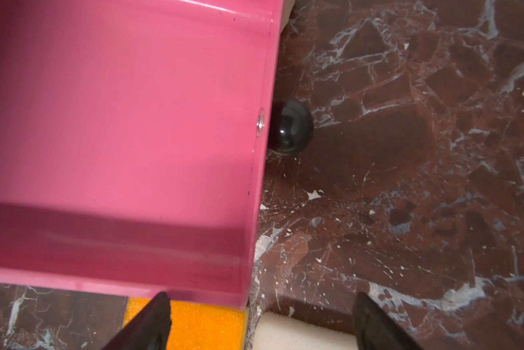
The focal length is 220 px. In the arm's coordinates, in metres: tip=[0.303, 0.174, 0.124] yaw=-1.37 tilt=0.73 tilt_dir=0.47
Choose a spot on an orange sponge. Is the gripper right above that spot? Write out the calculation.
Orange sponge: at (207, 327)
Where the gripper would land: (288, 264)
Gap right in the image ≈ -0.068 m
Gap up in the image ≈ -0.047 m
Image right, in the arm's axes = (cos(yaw), sin(yaw)) = (cos(-1.37), sin(-1.37)) = (0.199, -0.980)
Image up, in the arm's axes = (-sin(yaw), cos(yaw)) = (0.980, 0.199)
Move = gap right × image right + gap up × image up = -0.068 × (0.199, -0.980) + (-0.047) × (0.980, 0.199) = (-0.060, 0.057) m
Goal = tip + move = (0.303, 0.174) + (-0.060, 0.057) = (0.243, 0.231) m
Length of the move = √((-0.060)² + 0.057²) = 0.083 m
Lined up (within 0.02 m)? 0.083 ≥ 0.02, so no
